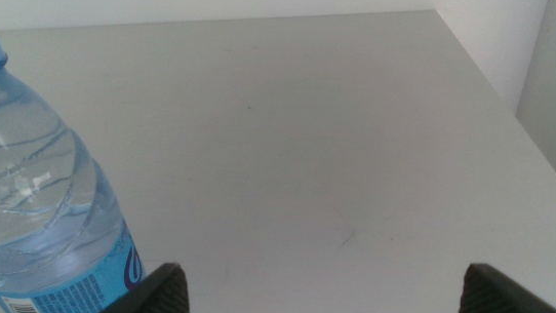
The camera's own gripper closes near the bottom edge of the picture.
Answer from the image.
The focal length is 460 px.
**Question:** From the wrist camera, does the bottle show up left or right of the gripper?
**Answer:** left

**Question:** Forward distance along the approach axis, fingertips to the bottle? I need it in centimeters. Round it.
**Answer:** 6 cm

